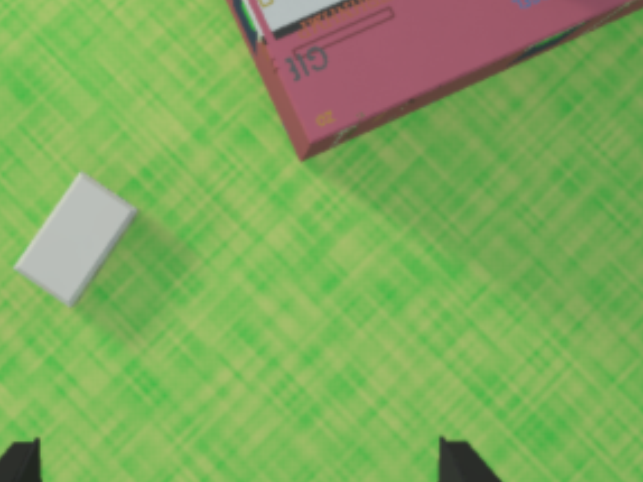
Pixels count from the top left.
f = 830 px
How far are the block near 77,241 and point 269,146 from each other?
=> 6.8 centimeters
Tell me the distance from the camera to the block near 77,241.
=> 24.9 centimeters
How much distance lies between point 424,395 and point 594,462, point to point?
=> 5.7 centimeters
Need depth of point 43,326 from the camera.
=> 25.8 centimeters
